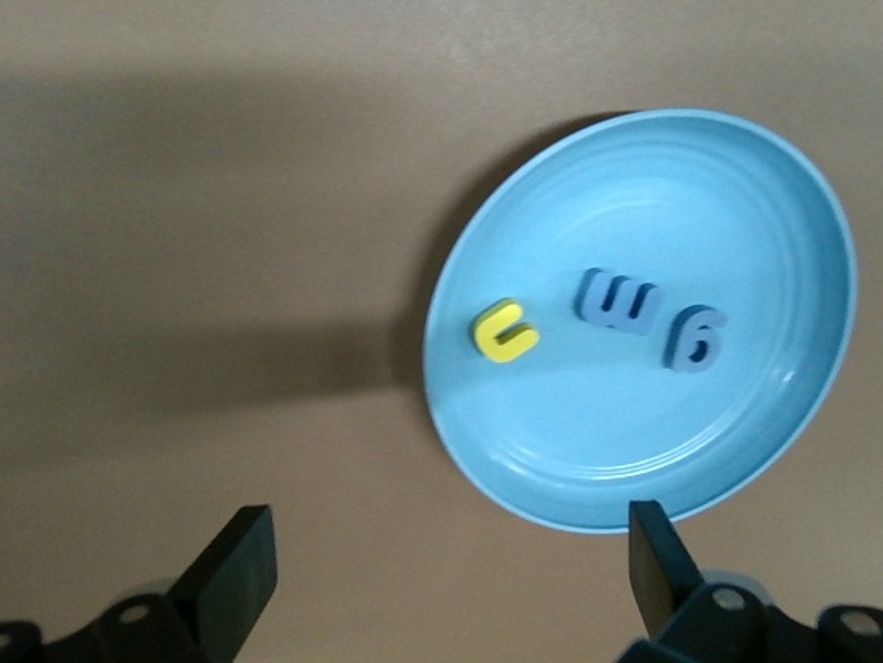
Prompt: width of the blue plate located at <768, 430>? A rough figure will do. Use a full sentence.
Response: The true width of the blue plate located at <768, 430> is 194 millimetres.

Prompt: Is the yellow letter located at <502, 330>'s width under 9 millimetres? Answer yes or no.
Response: No.

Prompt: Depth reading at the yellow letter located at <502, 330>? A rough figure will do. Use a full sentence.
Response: Seen from the camera, the yellow letter located at <502, 330> lies at a depth of 263 millimetres.

